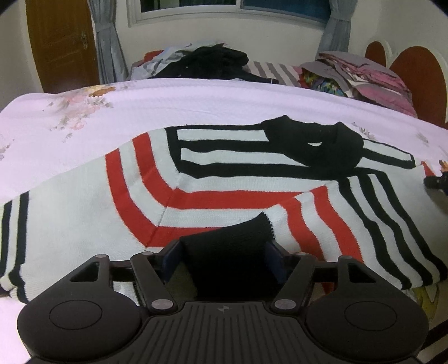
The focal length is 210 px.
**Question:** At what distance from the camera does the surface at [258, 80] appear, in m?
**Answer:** 1.019 m.

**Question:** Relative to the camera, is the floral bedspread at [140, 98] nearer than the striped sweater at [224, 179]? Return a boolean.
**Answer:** False

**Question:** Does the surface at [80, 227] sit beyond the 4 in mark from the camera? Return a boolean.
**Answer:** True

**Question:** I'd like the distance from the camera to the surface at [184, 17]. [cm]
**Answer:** 119.0 cm.

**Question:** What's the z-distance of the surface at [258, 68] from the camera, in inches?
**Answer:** 51.2 in.

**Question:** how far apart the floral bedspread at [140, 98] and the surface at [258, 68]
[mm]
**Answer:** 1280 mm.

